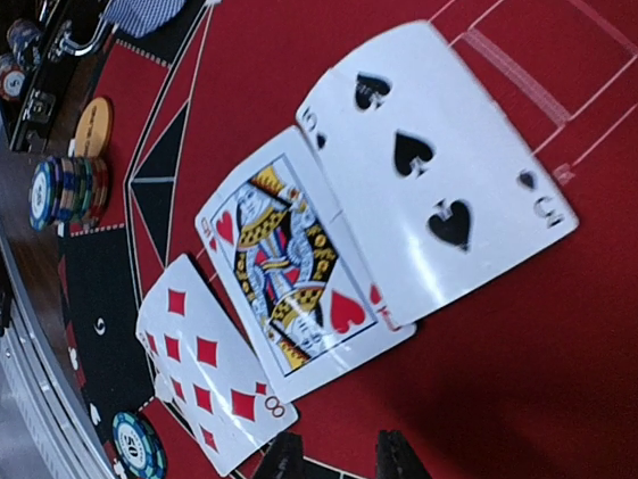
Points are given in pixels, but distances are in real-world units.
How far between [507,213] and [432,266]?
0.083 feet

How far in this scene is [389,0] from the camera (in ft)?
0.40

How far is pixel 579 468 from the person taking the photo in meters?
0.08

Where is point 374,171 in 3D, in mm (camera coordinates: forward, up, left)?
(114, 21, -17)

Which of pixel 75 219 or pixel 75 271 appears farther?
pixel 75 271

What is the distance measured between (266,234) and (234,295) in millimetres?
31

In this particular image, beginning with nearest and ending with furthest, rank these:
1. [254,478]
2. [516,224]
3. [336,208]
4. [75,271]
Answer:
[254,478] → [516,224] → [336,208] → [75,271]

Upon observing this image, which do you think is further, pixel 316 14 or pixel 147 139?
pixel 147 139

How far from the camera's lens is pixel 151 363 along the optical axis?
6.97 inches

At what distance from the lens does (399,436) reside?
8.4 centimetres

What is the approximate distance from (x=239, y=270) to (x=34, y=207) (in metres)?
0.15

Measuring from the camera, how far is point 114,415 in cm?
19.7

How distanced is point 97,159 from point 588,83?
0.24 meters

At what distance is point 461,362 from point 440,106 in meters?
0.08

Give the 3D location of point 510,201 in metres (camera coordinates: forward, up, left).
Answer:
(0.094, 0.010, -0.051)

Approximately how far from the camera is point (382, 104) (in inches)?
4.43

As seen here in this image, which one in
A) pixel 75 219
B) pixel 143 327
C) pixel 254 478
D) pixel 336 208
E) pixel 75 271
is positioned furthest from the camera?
pixel 75 271

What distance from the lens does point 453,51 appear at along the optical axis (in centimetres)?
11.0

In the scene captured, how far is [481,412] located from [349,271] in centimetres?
6.0

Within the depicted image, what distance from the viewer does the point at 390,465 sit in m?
0.08

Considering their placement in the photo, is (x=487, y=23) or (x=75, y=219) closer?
(x=487, y=23)

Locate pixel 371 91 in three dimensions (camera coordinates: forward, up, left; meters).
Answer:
(0.115, 0.046, -0.016)

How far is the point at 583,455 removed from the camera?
83 millimetres
